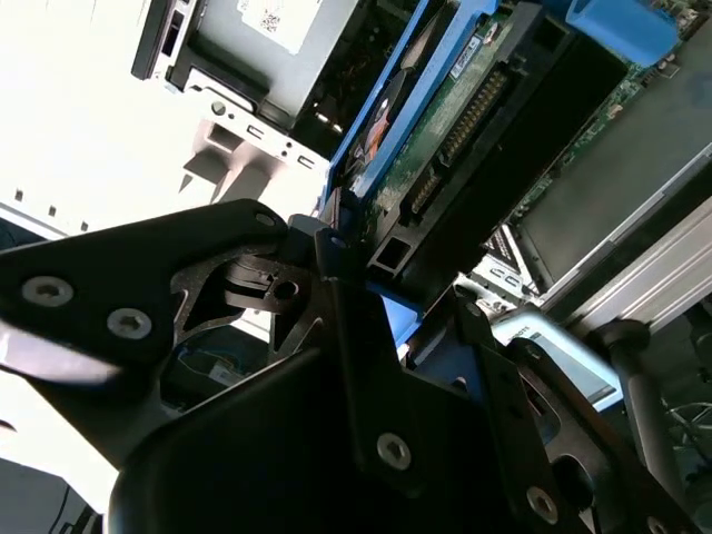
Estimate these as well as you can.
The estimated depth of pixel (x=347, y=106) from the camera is 16.2 inches.
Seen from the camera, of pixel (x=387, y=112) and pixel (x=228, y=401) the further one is pixel (x=387, y=112).
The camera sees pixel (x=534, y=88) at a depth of 3.6 inches.
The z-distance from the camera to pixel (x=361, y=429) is 2.6 inches.
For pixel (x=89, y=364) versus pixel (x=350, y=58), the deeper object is pixel (x=350, y=58).
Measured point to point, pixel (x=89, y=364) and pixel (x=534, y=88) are 3.8 inches apart.
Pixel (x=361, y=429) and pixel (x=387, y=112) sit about 5.1 inches from each other.
